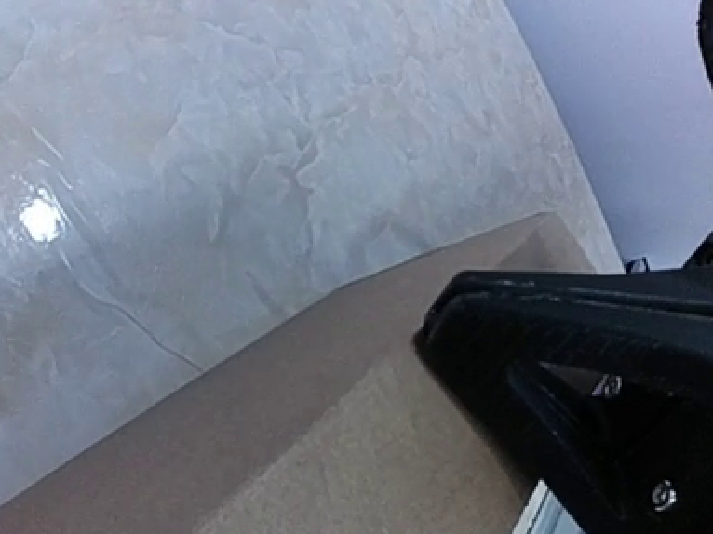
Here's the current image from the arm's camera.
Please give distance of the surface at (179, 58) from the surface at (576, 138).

Estimated: 19.7 inches.

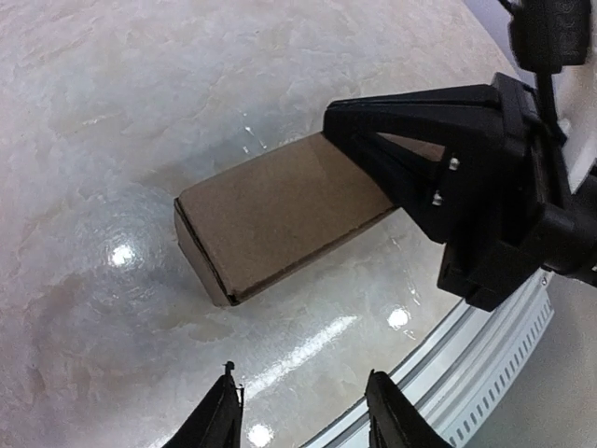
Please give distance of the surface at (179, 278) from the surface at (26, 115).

Estimated: 7.2 inches.

